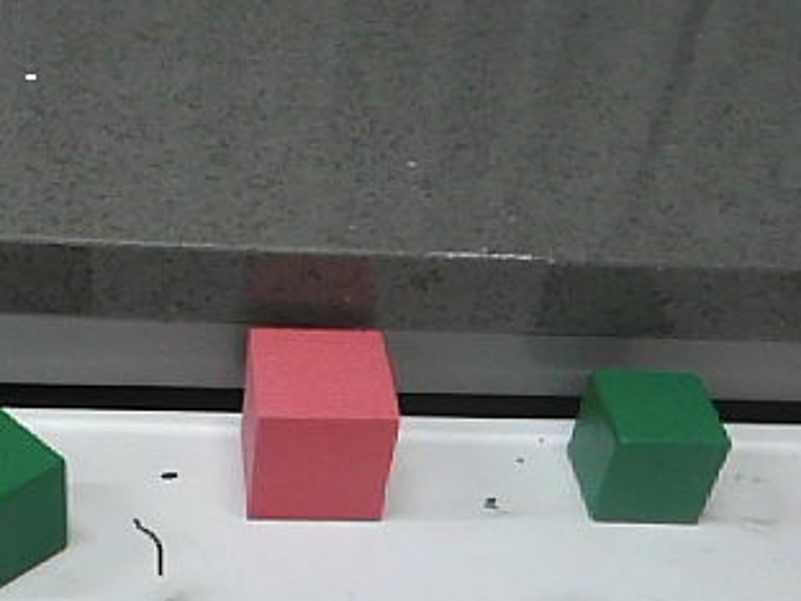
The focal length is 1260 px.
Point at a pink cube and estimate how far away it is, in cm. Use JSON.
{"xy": [319, 396], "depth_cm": 51.8}
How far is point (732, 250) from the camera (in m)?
0.560
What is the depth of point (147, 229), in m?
0.544
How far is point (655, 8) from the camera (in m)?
0.764
